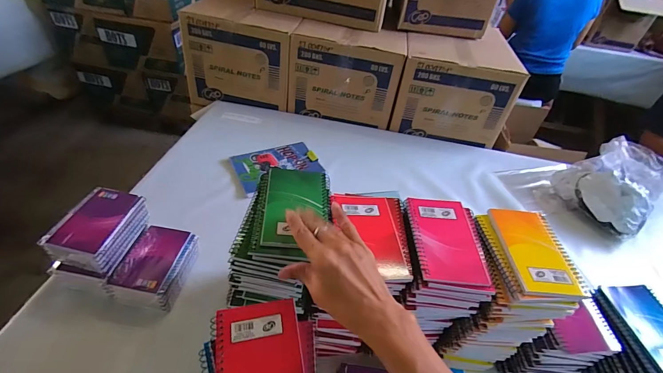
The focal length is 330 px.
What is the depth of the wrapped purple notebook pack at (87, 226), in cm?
56.8
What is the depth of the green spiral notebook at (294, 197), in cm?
42.5
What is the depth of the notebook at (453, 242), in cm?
42.1
